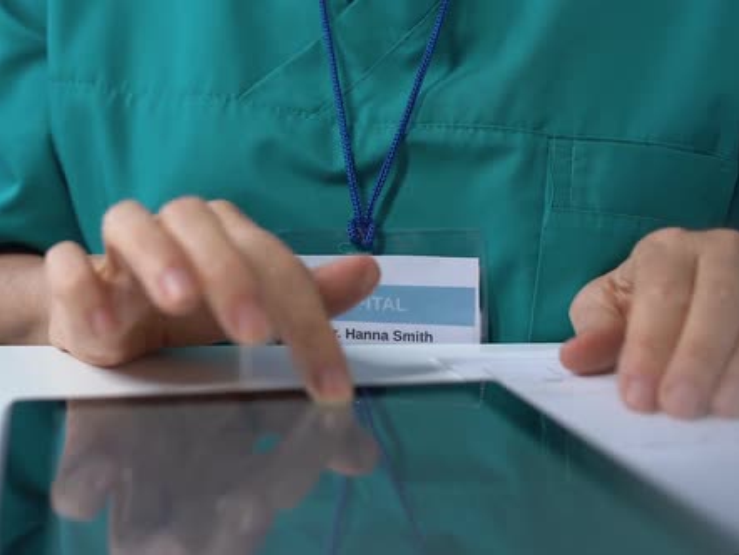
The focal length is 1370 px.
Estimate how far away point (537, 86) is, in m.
0.700
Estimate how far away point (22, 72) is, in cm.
77.6
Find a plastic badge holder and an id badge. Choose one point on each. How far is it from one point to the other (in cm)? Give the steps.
Plastic badge holder: at (402, 248), depth ≈ 68.9 cm
Id badge: at (410, 286), depth ≈ 67.2 cm
Difference across the image ≈ 1.9 cm
Depth difference = 68.9 - 67.2 = 1.7 cm
Total distance = √(difference across the image² + depth difference²) = √(1.9² + 1.7²) = 2.5 cm
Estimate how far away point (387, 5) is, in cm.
70.6
